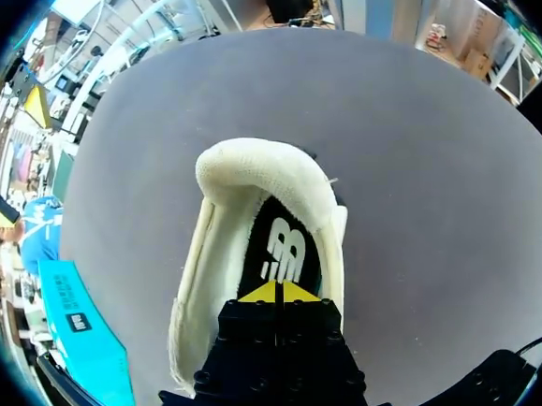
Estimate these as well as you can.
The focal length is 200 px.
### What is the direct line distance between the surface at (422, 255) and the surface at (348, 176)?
100 mm

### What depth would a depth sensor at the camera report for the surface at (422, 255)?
131 mm

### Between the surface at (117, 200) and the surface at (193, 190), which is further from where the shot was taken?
The surface at (117, 200)

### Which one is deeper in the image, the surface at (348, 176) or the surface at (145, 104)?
The surface at (145, 104)

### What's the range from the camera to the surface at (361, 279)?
146 mm

